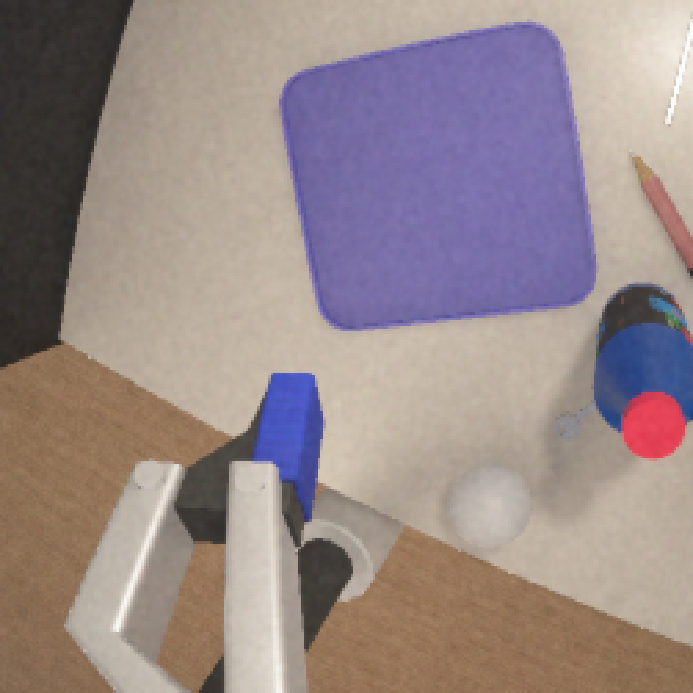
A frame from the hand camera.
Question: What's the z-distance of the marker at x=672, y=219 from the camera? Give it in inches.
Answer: 17.4

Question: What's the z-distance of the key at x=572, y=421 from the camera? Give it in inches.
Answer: 20.5

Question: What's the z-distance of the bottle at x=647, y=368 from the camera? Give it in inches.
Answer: 13.0

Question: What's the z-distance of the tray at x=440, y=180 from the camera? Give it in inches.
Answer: 20.0

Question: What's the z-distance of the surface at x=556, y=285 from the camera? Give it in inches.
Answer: 19.5

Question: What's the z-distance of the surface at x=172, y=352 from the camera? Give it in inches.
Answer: 25.4

